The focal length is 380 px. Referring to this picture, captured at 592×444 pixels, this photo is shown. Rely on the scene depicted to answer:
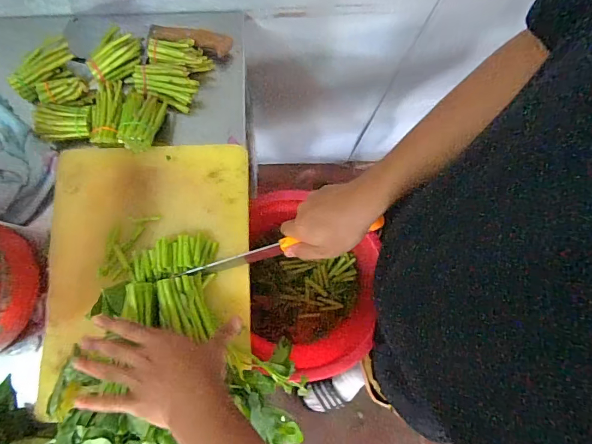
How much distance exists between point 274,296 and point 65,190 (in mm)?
431

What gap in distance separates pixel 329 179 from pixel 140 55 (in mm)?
975

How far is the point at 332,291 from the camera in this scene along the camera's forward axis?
0.762 metres

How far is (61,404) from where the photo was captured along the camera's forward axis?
0.490 metres

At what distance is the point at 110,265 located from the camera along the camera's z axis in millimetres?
551

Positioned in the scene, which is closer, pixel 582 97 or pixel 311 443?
pixel 582 97

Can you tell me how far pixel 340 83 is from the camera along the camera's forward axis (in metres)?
0.951

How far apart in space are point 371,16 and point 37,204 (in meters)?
0.677

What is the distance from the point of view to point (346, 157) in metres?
1.419

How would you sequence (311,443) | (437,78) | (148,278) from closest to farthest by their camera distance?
(148,278)
(437,78)
(311,443)

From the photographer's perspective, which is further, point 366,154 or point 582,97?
point 366,154

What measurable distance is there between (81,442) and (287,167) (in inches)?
46.23

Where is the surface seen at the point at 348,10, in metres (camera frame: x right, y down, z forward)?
(0.095, -0.388, 0.708)

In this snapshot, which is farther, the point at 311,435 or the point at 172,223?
the point at 311,435

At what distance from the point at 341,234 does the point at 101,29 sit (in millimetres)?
601

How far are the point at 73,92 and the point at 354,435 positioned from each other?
130.8cm

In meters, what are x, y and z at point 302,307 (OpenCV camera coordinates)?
(0.010, 0.173, 0.775)

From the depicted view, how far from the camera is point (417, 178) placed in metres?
0.434

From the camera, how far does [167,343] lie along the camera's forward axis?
1.412 ft

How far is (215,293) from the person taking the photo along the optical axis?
55.2 cm

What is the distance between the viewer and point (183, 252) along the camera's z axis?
0.535m

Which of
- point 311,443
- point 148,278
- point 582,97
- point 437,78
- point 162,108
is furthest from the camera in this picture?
point 311,443

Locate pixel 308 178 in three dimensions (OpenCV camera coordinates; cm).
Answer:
(4.5, -17.0, 150.2)
